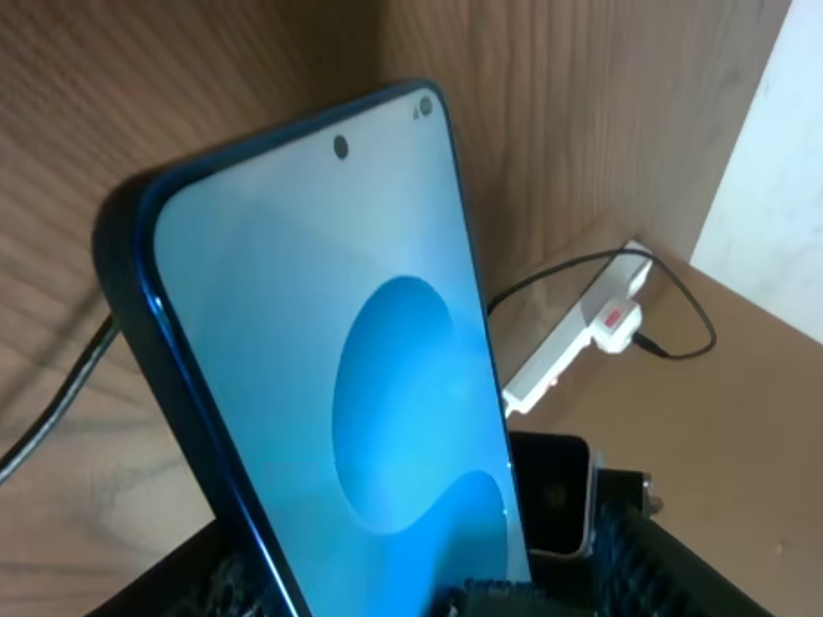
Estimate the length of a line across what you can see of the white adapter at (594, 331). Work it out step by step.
True span ~ 19.9 cm
Opposite edges: (526, 412), (651, 265)
Span in pixels = sqrt((651 - 526)**2 + (412 - 265)**2) = 193 px
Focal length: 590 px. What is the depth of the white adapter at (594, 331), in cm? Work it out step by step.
Distance = focal length * true span / span in pixels = 590 * 19.9 / 193 = 60.8 cm
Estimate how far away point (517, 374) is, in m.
0.581
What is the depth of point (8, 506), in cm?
19.1
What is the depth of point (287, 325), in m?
0.076
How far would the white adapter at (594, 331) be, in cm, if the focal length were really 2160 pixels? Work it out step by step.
Distance = focal length * true span / span in pixels = 2160 * 19.9 / 193 = 222.7 cm
